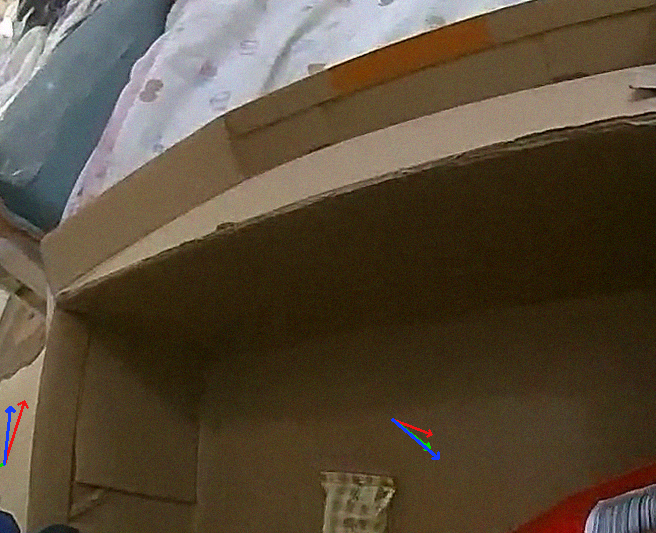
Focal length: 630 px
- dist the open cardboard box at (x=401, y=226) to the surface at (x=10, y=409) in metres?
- about 2.208 m
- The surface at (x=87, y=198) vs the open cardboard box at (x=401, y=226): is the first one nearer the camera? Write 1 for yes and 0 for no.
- 0
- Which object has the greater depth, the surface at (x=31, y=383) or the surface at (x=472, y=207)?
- the surface at (x=31, y=383)
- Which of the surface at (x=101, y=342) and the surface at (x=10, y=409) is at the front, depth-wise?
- the surface at (x=101, y=342)
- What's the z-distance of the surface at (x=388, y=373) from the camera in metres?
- about 0.274 m
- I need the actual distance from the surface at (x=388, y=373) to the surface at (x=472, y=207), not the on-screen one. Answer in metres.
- about 0.112 m
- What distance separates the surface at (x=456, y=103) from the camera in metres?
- about 0.340 m
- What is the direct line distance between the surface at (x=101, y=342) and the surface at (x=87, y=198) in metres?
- about 0.267 m
